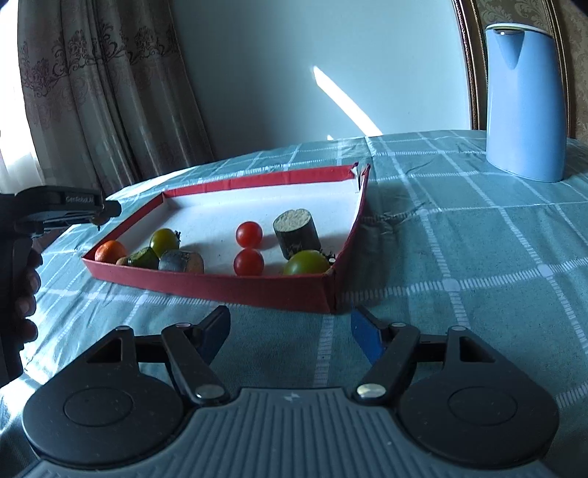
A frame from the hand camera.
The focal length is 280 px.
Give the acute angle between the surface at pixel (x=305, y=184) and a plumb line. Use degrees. 22
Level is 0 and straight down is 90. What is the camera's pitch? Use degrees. 31
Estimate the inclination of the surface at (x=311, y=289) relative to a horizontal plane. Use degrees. 87
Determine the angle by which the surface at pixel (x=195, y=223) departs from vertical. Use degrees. 89
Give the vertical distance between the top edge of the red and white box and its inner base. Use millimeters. 31
